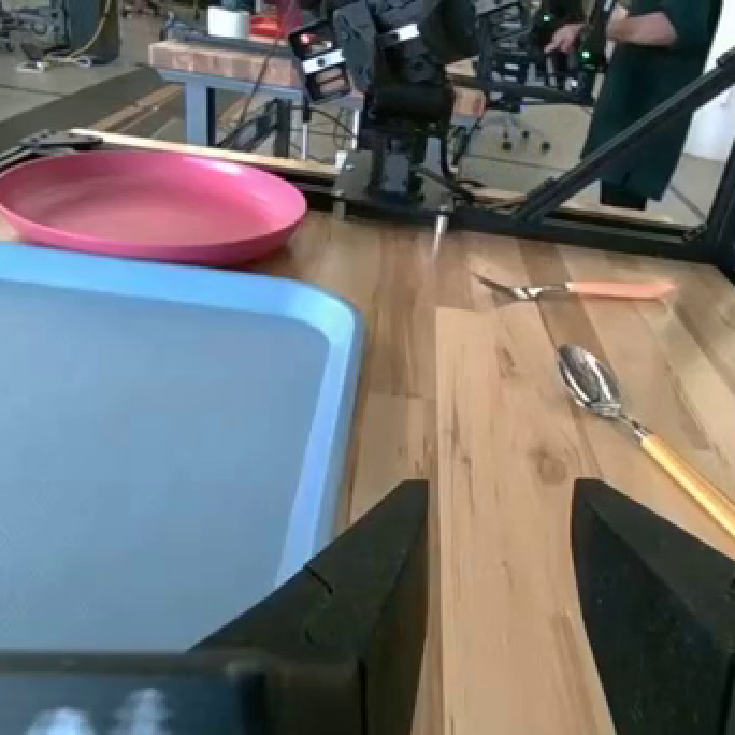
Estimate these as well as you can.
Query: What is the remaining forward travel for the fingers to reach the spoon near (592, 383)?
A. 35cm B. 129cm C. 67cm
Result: A.
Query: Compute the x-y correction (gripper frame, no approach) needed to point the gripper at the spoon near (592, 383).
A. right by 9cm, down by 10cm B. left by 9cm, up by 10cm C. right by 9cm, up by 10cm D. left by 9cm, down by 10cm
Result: A.
